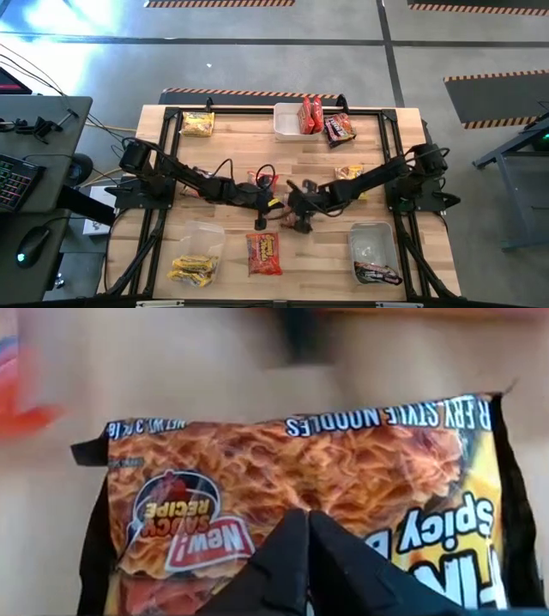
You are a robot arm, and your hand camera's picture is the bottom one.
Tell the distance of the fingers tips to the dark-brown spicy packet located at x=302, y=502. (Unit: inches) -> 0.3 in
